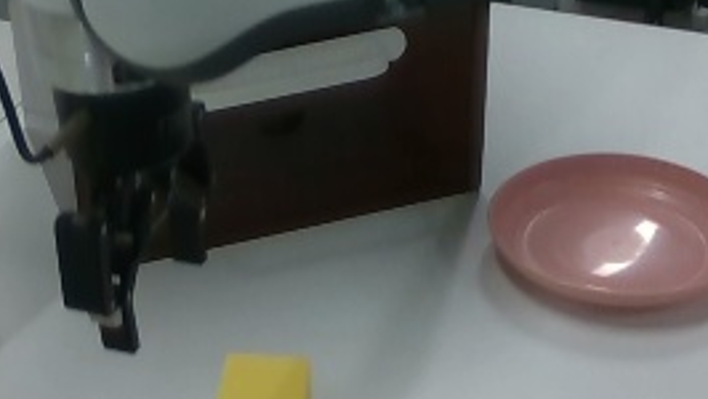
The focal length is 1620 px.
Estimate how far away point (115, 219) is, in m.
0.874
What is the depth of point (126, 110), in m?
0.842
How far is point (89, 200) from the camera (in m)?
0.877
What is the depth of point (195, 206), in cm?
95.9
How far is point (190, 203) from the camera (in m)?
0.955
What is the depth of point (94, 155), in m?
0.860
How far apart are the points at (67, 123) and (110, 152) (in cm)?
2.8
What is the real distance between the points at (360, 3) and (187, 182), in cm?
28.5
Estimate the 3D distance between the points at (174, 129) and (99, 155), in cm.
4.2
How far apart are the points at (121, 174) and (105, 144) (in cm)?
1.9
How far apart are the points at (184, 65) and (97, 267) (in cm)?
19.3
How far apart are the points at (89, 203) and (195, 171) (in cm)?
11.3
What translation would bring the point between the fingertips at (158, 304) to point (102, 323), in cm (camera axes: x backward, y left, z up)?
5.3, 3.2, -0.6
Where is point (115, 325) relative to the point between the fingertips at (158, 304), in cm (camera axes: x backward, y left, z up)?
5.8, 2.5, -0.7
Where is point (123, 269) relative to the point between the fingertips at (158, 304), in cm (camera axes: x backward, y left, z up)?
6.8, 2.0, 2.5
